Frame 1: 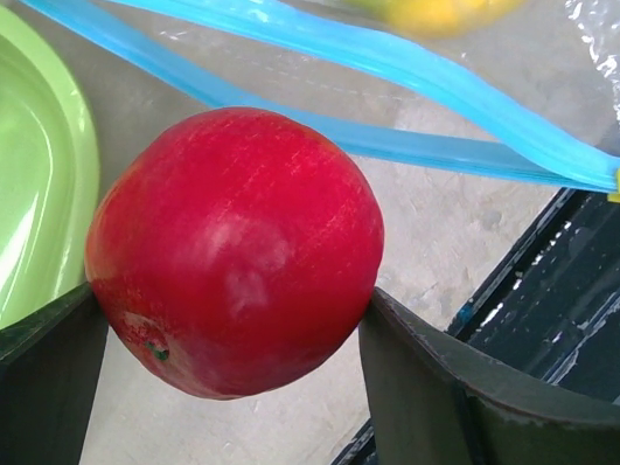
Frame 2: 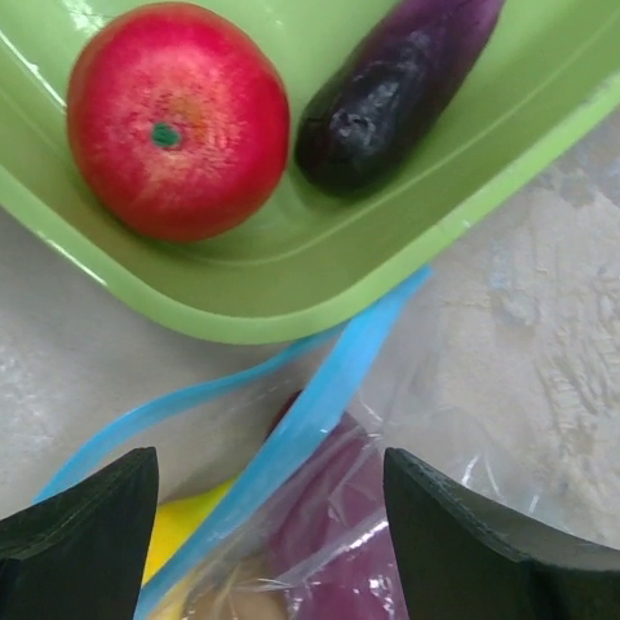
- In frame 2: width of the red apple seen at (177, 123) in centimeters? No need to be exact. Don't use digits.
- seven centimetres
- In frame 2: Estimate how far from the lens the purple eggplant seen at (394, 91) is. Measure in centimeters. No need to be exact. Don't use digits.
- twenty centimetres
